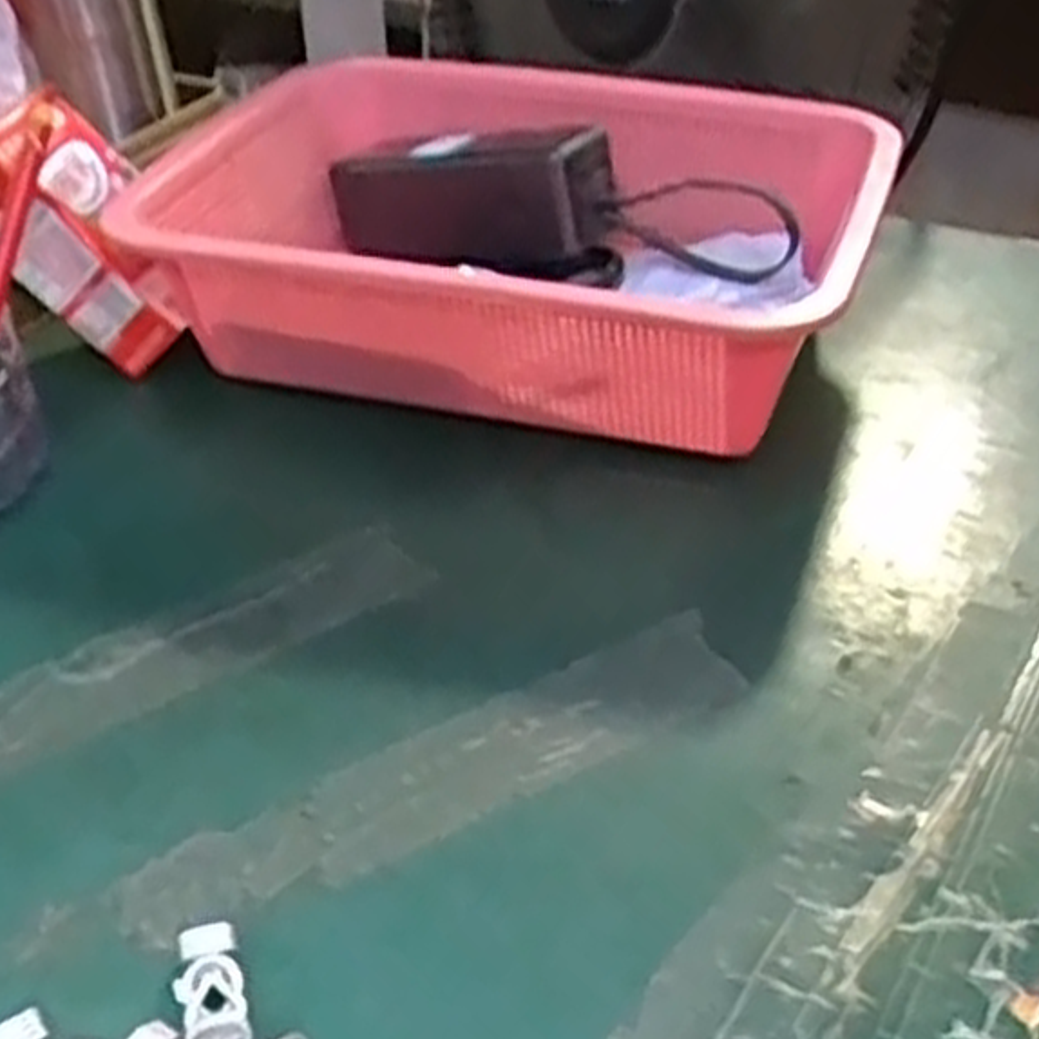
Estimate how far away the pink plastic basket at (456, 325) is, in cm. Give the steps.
Edges: (121, 190), (844, 307)
True span ≈ 32.7 cm
Span in pixels = √((844 − 121)² + (307 − 190)²) = 732 px
Focal length ≈ 1380 px
Depth = focal length × true span / span in pixels = 1380 × 32.7 / 732 = 61.6 cm
